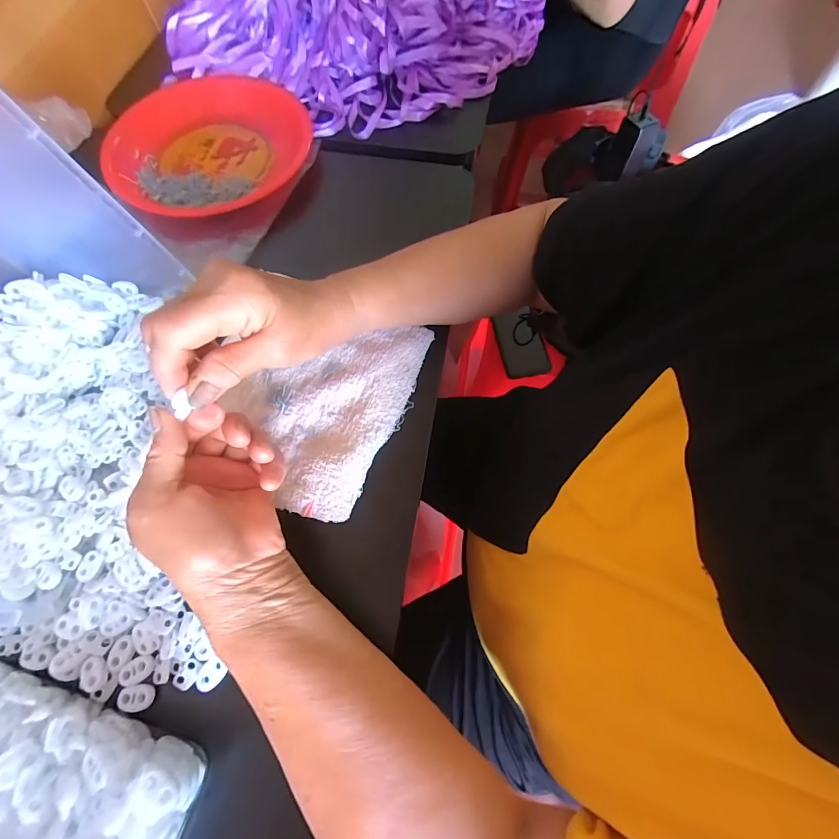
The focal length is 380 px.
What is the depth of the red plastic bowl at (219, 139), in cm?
45.5
